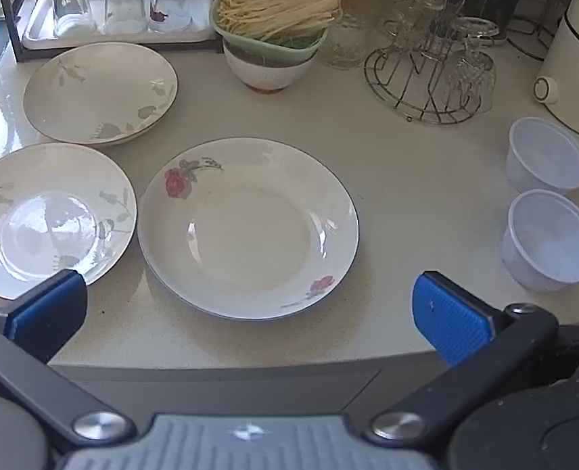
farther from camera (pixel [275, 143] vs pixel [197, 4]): pixel [197, 4]
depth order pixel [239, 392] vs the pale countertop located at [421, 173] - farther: the pale countertop located at [421, 173]
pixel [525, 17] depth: 825 millimetres
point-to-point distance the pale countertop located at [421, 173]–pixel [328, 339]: 237 millimetres
